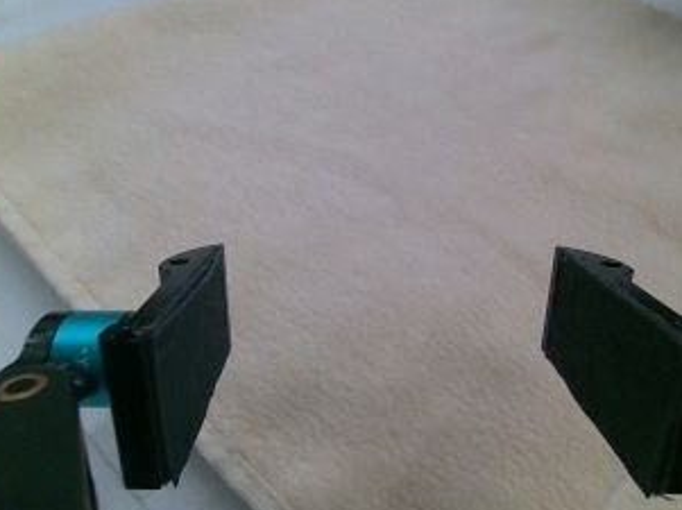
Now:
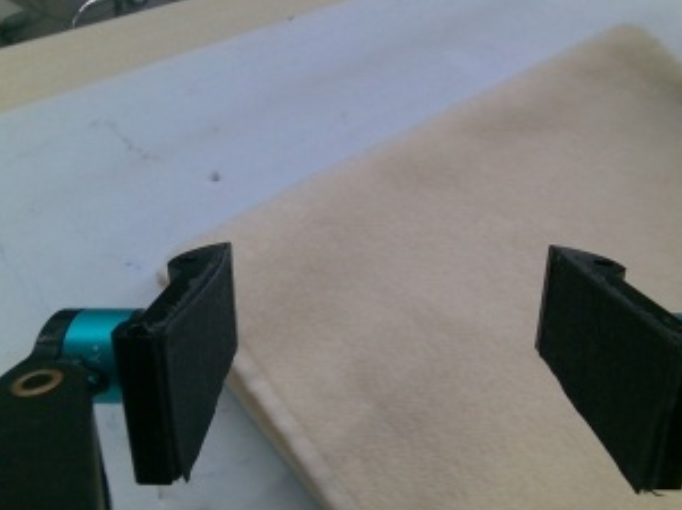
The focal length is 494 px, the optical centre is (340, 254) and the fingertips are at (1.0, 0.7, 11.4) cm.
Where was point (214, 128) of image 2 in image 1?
[1, 18]
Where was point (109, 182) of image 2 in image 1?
out of view
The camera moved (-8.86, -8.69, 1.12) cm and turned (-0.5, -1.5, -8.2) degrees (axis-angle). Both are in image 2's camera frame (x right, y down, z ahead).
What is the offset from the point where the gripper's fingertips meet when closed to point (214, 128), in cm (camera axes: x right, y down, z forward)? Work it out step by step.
In image 1: (1, 18)
Lens distortion: small
Corrected for the turn = (1, 18) rotated by (0.5, 1.5, 8.2) degrees = (55, -28)
Parallax in x = 55 - 214 = -159 px
Pixels from centre = 55 - 340 = -285 px
Depth = (focal length · move right - pixels from centre · move ahead) / parallax = (494 · (-8.86) - (-285) · 1.12) / (-159) = (-4376.84 - (-319.2)) / (-159) = -4057.64 / (-159) = 25.5 cm
Right of the camera = (x - centre x) · depth / focal length = (214 - 340) · 25.5 / 494 = -6.5 cm
Down from the camera = (y - centre y) · depth / focal length = (128 - 254) · 25.5 / 494 = -6.5 cm
Offset = (right, down, depth) - fingertips = (-6.5, -6.5, 25.5) - (1.0, 0.7, 11.4) = (-7.5, -7.2, 14.1) cm
Between the fingers? no
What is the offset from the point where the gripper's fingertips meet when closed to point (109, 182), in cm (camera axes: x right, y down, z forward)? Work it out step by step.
In image 1: out of view, so can't triangulate
Estimated depth ≈ 22.5 cm
Right of the camera = (x - centre x) · depth / focal length = (109 - 340) · 22.5 / 494 = -10.5 cm
Down from the camera = (y - centre y) · depth / focal length = (182 - 254) · 22.5 / 494 = -3.3 cm
Offset = (right, down, depth) - fingertips = (-10.5, -3.3, 22.5) - (1.0, 0.7, 11.4) = (-11.5, -4.0, 11.1) cm
Between the fingers? no
